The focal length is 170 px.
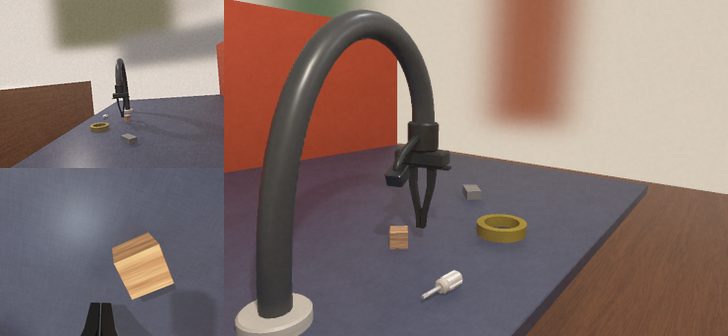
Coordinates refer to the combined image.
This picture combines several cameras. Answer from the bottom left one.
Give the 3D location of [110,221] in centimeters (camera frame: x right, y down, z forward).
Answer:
(-0.1, -2.5, 14.5)

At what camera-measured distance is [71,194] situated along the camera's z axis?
0.136 metres

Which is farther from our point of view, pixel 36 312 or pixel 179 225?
pixel 36 312

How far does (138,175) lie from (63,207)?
0.210 feet

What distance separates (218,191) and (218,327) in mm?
142

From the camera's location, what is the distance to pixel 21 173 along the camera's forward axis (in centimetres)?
12.9

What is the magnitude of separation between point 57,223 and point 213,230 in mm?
133

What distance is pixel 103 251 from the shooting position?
0.507ft

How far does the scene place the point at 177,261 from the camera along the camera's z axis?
0.161 meters

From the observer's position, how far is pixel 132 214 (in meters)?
0.144

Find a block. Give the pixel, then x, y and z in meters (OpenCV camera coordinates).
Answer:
[142,265], at (0.021, 0.010, 0.123)

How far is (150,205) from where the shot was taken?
0.142 metres

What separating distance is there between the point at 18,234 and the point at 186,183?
144mm

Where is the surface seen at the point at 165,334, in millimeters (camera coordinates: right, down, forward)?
(58, 90, 192)

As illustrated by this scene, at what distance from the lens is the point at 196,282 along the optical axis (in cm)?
17.0

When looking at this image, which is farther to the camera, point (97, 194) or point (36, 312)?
point (36, 312)

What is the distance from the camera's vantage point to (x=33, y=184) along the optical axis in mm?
132
